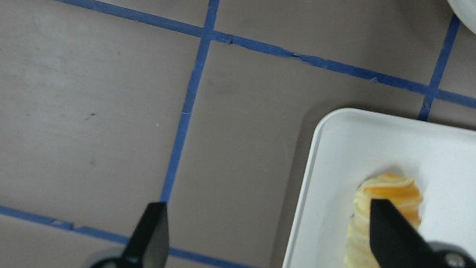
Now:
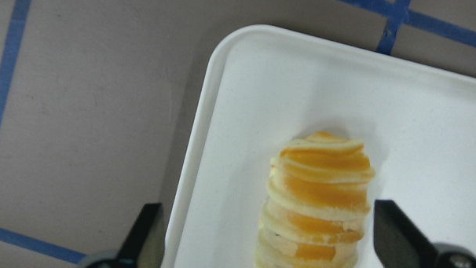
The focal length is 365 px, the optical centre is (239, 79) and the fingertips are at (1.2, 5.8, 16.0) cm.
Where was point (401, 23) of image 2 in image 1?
[434, 98]
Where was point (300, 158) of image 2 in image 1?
[377, 192]
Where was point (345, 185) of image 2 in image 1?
[406, 208]
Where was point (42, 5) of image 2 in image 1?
[202, 101]
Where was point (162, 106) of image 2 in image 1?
[280, 161]
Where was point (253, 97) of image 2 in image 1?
[341, 152]
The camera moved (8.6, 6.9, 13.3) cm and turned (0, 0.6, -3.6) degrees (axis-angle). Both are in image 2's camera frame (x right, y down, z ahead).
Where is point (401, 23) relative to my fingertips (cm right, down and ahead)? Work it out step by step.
Same point in image 1: (434, 98)
Lens distortion: small
Corrected for the turn = (434, 98) rotated by (0, -0.6, 3.6) degrees = (428, 110)
Disparity in y = 110 - 23 = 87 px
Pixels from centre = 110 - 79 = 31 px
Depth = (focal length × move down - pixels from centre × move ahead) / disparity = (365 × 6.9 - 31 × 13.3) / 87 = (2518.5 - 412.3) / 87 = 2106.2 / 87 = 24.2 cm
Right of the camera = (x - centre x) × depth / focal length = (401 - 239) × 24.2 / 365 = 10.7 cm
Down from the camera = (y - centre y) × depth / focal length = (23 - 79) × 24.2 / 365 = -3.7 cm
From the fingertips = (right, down, depth) - fingertips = (10.7, -3.7, 24.2) - (1.2, 5.8, 16.0) = (9.5, -9.5, 8.2) cm
Would closing now pinch that exact spot? no
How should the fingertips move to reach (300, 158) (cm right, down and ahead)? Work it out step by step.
Same point in image 1: (377, 192)
Lens distortion: small
Corrected for the turn = (377, 192) rotated by (0, -0.6, 3.6) degrees = (365, 200)
Disparity in x = 365 - 300 = 65 px
Pixels from centre = 365 - 239 = 126 px
Depth = (focal length × move right - pixels from centre × move ahead) / disparity = (365 × 8.6 - 126 × 13.3) / 65 = (3139 - 1675.8) / 65 = 1463.2 / 65 = 22.5 cm
Right of the camera = (x - centre x) × depth / focal length = (300 - 239) × 22.5 / 365 = 3.8 cm
Down from the camera = (y - centre y) × depth / focal length = (158 - 79) × 22.5 / 365 = 4.9 cm
From the fingertips = (right, down, depth) - fingertips = (3.8, 4.9, 22.5) - (1.2, 5.8, 16.0) = (2.6, -0.9, 6.5) cm
Would closing now pinch that exact spot? no
